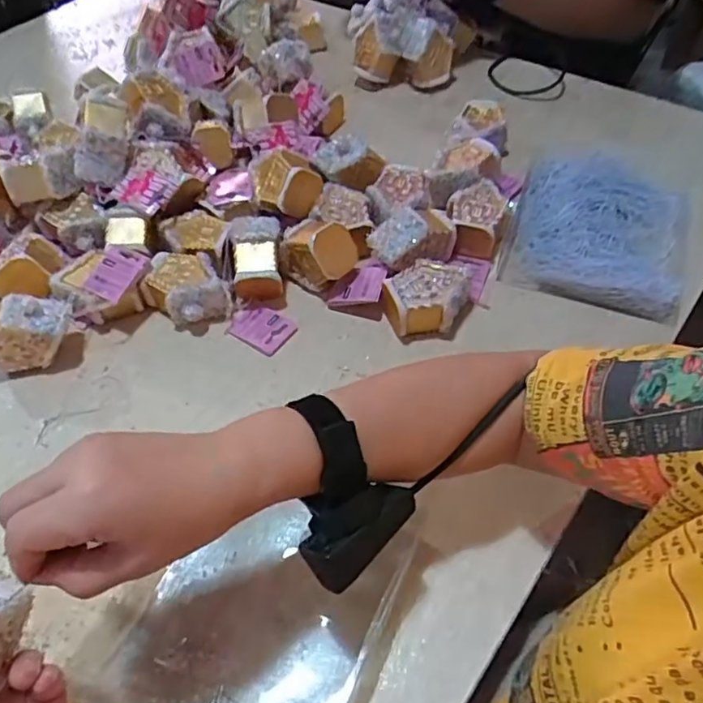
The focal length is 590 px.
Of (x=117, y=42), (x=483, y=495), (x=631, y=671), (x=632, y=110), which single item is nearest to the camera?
(x=631, y=671)

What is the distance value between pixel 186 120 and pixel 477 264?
375 millimetres

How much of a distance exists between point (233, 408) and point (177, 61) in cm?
47.2

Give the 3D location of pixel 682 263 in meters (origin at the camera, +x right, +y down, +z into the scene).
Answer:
(0.350, -0.094, 0.625)

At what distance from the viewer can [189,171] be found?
25.25 inches

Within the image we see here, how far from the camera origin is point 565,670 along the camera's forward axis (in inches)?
13.03

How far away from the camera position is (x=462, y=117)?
0.73 metres

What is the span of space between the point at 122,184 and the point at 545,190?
0.47 metres

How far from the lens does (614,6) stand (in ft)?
2.95

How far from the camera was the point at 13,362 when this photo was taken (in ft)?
1.78

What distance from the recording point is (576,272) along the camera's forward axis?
59.7cm

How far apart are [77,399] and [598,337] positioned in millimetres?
509

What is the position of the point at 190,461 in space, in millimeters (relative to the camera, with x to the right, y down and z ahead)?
(-81, 55, 294)

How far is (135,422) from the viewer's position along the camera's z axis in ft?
1.74

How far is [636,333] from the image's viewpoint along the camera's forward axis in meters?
0.58

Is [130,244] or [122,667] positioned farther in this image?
[130,244]

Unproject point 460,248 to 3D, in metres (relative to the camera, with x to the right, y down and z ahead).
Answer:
(0.116, -0.111, 0.629)

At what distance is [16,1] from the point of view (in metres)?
1.02

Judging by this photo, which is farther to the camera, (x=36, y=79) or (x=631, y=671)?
(x=36, y=79)

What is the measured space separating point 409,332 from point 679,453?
0.993 feet

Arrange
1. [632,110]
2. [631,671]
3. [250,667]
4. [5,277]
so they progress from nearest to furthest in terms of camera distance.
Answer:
1. [631,671]
2. [250,667]
3. [5,277]
4. [632,110]

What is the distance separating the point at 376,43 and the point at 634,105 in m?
0.37

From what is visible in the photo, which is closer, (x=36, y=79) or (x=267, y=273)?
(x=267, y=273)
